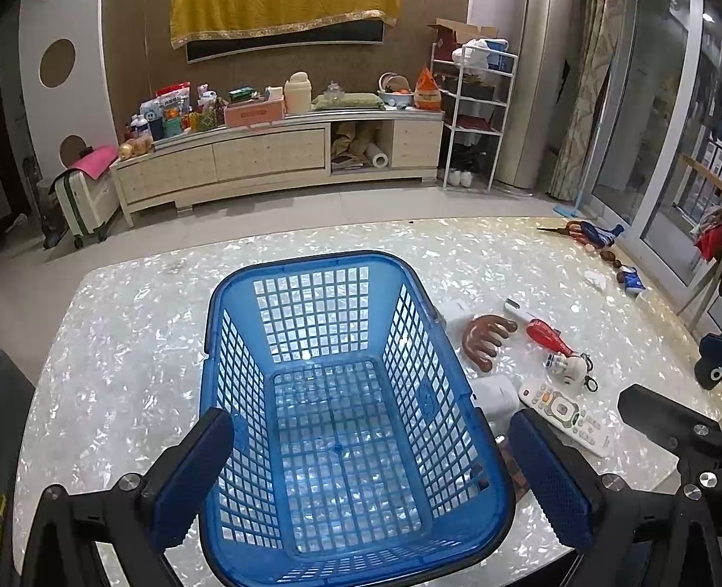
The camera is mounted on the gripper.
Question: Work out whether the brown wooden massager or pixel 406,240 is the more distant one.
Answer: pixel 406,240

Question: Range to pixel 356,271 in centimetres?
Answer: 32.4 centimeters

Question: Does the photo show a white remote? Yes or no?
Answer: yes

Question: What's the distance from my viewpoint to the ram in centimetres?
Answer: not in frame

